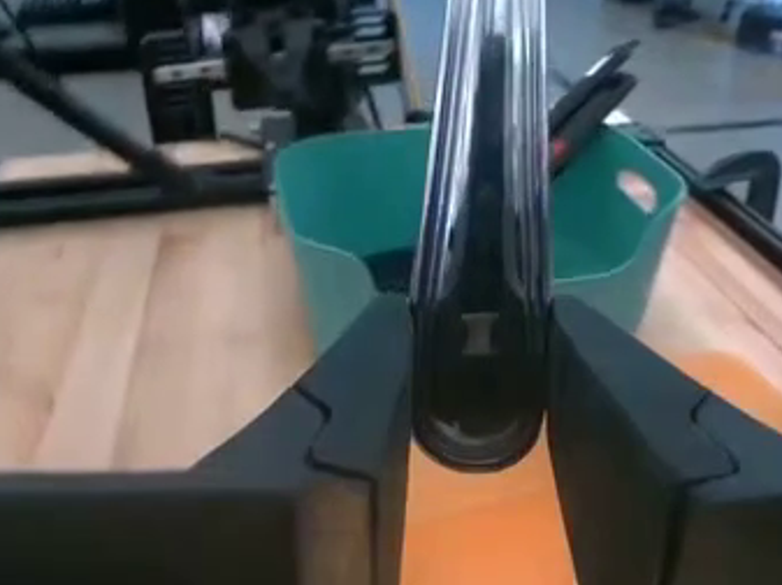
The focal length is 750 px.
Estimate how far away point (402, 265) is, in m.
0.627
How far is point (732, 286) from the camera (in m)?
0.622
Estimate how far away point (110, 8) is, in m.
1.212
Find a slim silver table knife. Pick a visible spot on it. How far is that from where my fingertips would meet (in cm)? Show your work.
Where the fingertips would meet: at (492, 327), depth ≈ 10.9 cm
Slim silver table knife: at (495, 82), depth ≈ 9.1 cm
Forward = object depth - fingertip depth = 9.1 - 10.9 = -1.8 cm
Right of the fingertips ≈ -0.1 cm
Down from the fingertips ≈ -3.3 cm
Distance = sqrt(forward^2 + right^2 + down^2) = sqrt((-1.8)^2 + (-0.1)^2 + (-3.3)^2) = 3.8 cm
